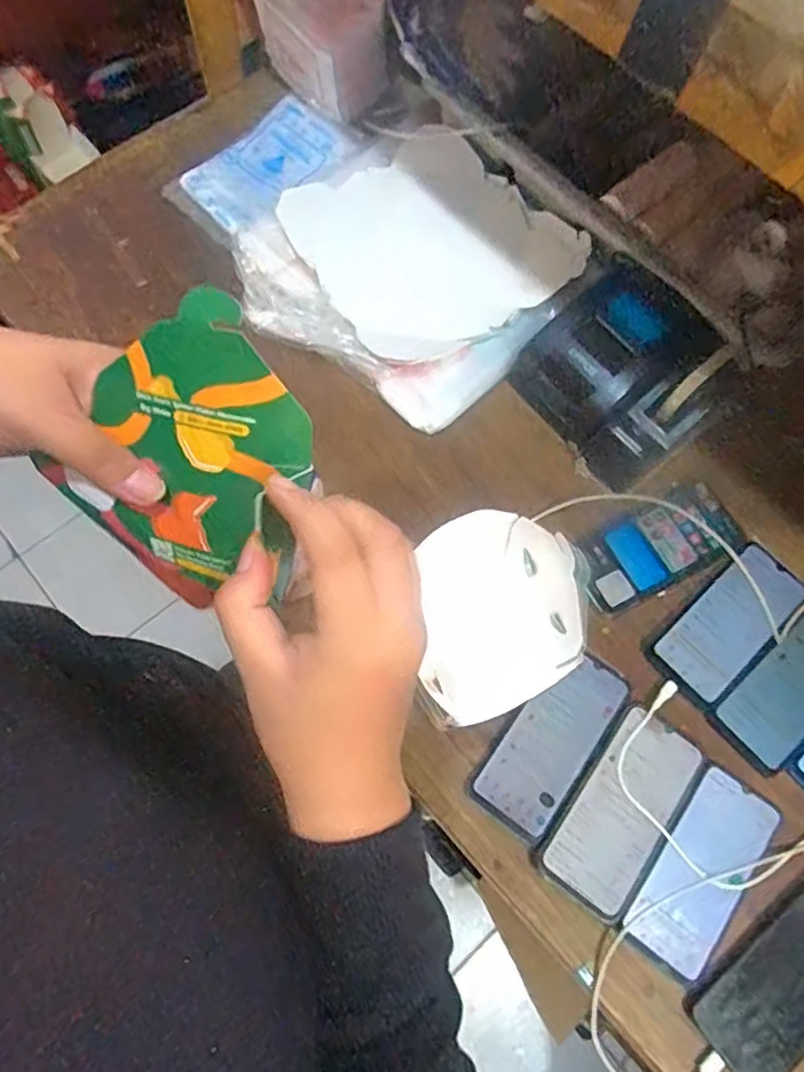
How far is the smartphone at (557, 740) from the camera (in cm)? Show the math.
Edge pixels: (601, 663), (497, 818)
True size across the line of sight ~ 16.5 cm
Size in the image = sqrt((601 - 497)**2 + (818 - 663)**2) = 187 px
Focal length ~ 670 px
Depth = focal length * true size / size in the image = 670 * 16.5 / 187 = 59.1 cm
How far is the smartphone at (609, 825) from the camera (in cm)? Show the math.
Edge pixels: (676, 731), (574, 896)
True size across the line of sight ~ 16.5 cm
Size in the image = sqrt((676 - 574)**2 + (896 - 731)**2) = 194 px
Depth = focal length * true size / size in the image = 670 * 16.5 / 194 = 57.0 cm
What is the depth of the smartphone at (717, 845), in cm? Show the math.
Edge pixels: (746, 789), (656, 958)
True size across the line of sight ~ 15.9 cm
Size in the image = sqrt((746 - 656)**2 + (958 - 789)**2) = 191 px
Depth = focal length * true size / size in the image = 670 * 15.9 / 191 = 55.8 cm
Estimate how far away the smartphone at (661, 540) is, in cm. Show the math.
Edge pixels: (590, 591), (731, 516)
True size across the line of sight ~ 15.5 cm
Size in the image = sqrt((731 - 590)**2 + (591 - 516)**2) = 160 px
Depth = focal length * true size / size in the image = 670 * 15.5 / 160 = 64.9 cm
